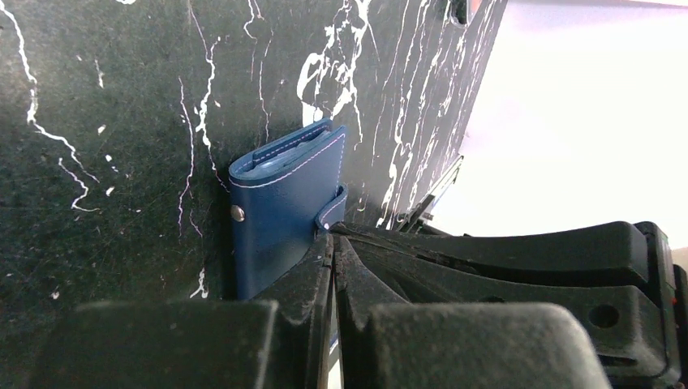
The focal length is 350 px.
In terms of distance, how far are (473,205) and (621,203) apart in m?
0.25

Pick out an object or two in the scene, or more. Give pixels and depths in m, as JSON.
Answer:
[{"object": "card holder", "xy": [280, 207], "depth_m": 0.139}]

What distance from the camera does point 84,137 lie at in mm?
81

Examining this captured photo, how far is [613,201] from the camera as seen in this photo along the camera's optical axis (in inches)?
23.58

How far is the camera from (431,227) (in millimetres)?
492

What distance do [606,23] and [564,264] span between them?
571 mm

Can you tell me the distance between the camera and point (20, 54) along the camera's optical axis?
0.07 meters

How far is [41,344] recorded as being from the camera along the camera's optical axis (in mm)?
90

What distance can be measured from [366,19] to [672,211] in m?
0.67

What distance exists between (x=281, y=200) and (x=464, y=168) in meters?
0.64

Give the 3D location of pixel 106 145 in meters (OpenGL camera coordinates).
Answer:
(-0.057, 0.013, -0.086)

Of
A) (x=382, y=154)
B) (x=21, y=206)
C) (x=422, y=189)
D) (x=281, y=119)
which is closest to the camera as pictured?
(x=21, y=206)

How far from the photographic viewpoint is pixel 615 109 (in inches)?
21.40

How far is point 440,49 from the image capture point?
12.35 inches

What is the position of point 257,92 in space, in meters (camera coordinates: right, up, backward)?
(-0.029, 0.038, -0.127)

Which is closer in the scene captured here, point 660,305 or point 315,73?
point 660,305

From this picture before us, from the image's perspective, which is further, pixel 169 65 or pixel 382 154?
pixel 382 154

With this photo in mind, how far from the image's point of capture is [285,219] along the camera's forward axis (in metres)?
0.15
